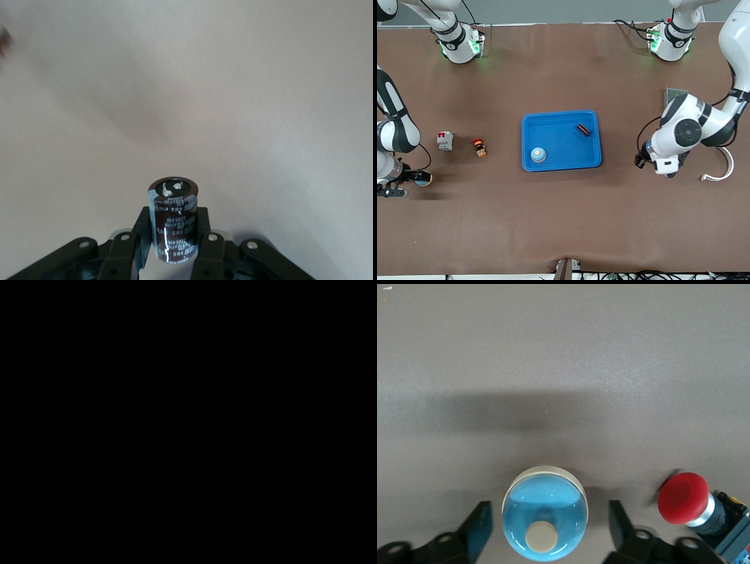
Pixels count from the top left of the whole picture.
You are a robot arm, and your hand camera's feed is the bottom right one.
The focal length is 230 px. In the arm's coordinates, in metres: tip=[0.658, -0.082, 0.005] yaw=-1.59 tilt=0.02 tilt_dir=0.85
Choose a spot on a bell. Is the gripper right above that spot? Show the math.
Bell: pixel (545, 513)
Where the gripper would land: (550, 507)
Error right in the picture: about -0.001 m
Error up in the picture: about 0.008 m (measured in the arm's xy plane; from this camera angle, the point appears below the landing spot)
Picture right, in the arm's axes = (cos(yaw), sin(yaw)) = (cos(-1.59), sin(-1.59)) = (-0.019, -1.000)
Picture up, in the arm's axes = (-sin(yaw), cos(yaw)) = (1.000, -0.019)
Move = error right * picture right + error up * picture up = -0.001 * (-0.019, -1.000) + 0.008 * (1.000, -0.019) = (0.008, 0.001) m
Target = tip + move = (0.658, -0.082) + (0.008, 0.001) = (0.666, -0.081) m
Length of the move = sqrt(0.008^2 + 0.001^2) = 0.008 m
Lined up (within 0.02 m)? 0.008 < 0.02, so yes
